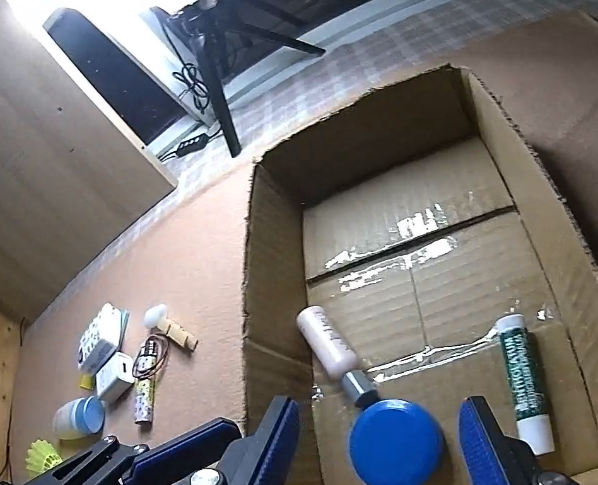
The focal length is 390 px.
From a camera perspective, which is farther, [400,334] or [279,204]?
[279,204]

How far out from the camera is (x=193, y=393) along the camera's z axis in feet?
1.001

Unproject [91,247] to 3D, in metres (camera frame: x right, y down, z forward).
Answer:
(-0.359, -0.005, 0.600)

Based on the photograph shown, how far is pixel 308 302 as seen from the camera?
0.893ft

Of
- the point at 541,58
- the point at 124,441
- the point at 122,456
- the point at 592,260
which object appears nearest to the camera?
the point at 592,260

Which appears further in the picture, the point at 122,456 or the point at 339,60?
the point at 339,60

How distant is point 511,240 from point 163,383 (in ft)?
1.044

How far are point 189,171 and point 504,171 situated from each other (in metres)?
0.424

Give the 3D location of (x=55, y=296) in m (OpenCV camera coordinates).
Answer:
(-0.506, 0.084, 0.681)

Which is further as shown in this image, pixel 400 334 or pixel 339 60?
pixel 339 60

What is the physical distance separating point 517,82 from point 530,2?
186 millimetres

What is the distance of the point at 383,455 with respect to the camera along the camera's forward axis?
16.9 centimetres

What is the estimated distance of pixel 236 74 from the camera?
56.7cm

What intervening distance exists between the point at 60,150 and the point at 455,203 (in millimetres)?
524

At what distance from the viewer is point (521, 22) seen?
0.325m

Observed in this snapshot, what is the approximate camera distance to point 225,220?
1.317ft

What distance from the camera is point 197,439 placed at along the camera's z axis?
0.153 metres

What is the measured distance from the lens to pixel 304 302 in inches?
10.66

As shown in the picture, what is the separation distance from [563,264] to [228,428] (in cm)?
17.5

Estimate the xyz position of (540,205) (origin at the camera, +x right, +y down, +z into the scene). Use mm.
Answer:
(119, -23, 168)

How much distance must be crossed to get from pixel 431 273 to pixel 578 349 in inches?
4.01

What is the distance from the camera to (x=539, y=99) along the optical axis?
0.254 m

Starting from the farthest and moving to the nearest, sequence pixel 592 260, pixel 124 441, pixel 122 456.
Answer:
pixel 124 441
pixel 122 456
pixel 592 260
